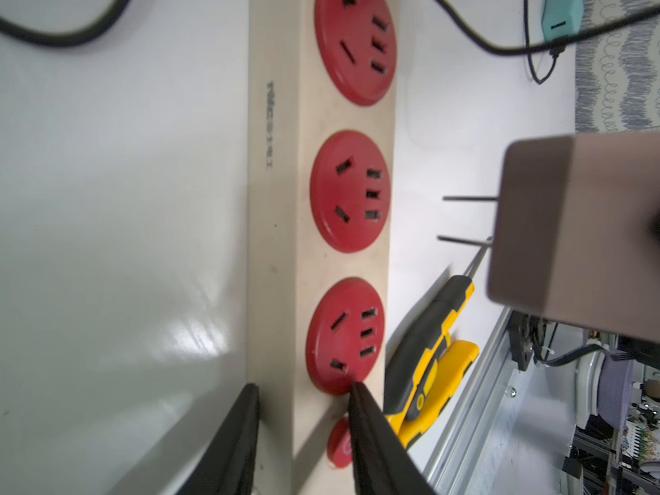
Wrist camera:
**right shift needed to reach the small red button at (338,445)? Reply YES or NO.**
YES

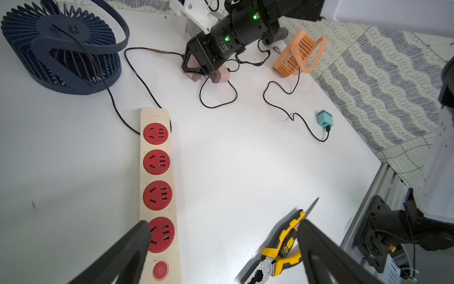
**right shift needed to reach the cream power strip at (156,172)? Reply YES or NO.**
NO

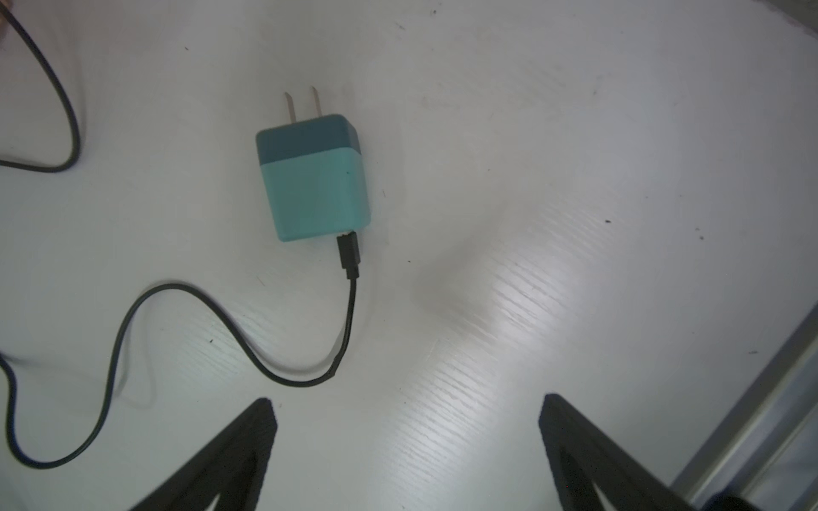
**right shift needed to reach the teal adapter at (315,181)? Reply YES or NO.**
NO

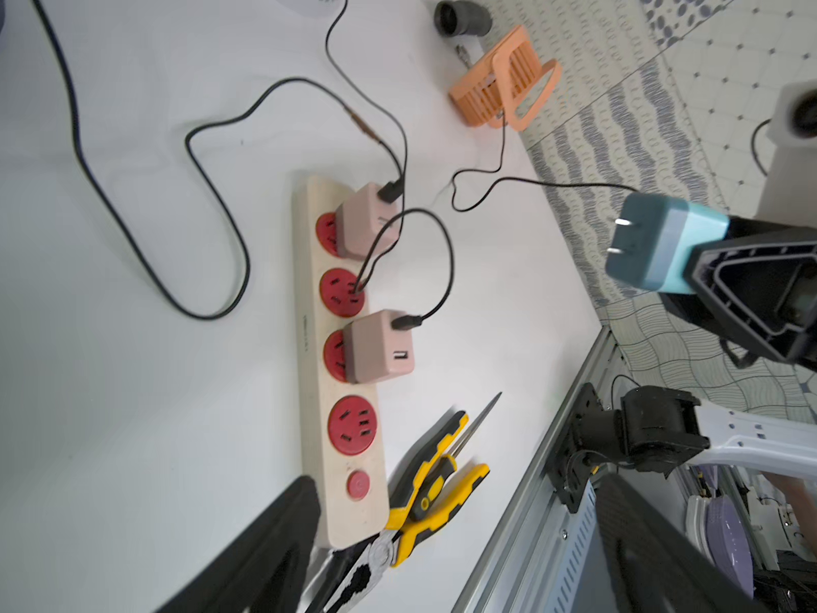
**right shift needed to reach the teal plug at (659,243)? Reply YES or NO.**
YES

